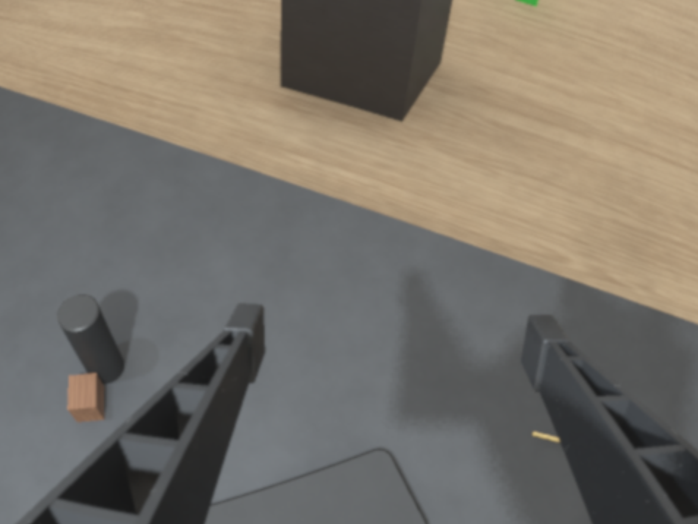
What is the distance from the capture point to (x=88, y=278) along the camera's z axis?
48.9 cm

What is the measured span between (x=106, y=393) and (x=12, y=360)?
9.8 centimetres

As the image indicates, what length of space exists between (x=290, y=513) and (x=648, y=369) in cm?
33.9

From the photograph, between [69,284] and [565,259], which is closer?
[69,284]

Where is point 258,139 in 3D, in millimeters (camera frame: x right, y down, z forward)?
(-290, -386, 1743)

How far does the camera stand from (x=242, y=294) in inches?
19.38

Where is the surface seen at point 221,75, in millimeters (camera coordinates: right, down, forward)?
(-482, -693, 1993)

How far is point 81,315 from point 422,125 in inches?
64.19

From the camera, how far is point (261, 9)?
240.6cm

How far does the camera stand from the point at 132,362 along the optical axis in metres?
0.438

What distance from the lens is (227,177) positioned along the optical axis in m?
0.592

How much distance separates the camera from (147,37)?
218.3cm

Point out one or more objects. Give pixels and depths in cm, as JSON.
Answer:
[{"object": "block", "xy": [85, 397], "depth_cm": 38.8}, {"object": "cylinder", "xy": [91, 337], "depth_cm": 37.5}]

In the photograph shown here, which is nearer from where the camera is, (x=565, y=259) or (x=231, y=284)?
(x=231, y=284)

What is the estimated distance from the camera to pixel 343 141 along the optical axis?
69.52 inches

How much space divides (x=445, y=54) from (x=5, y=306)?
2.111 metres

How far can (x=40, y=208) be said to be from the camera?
1.781ft
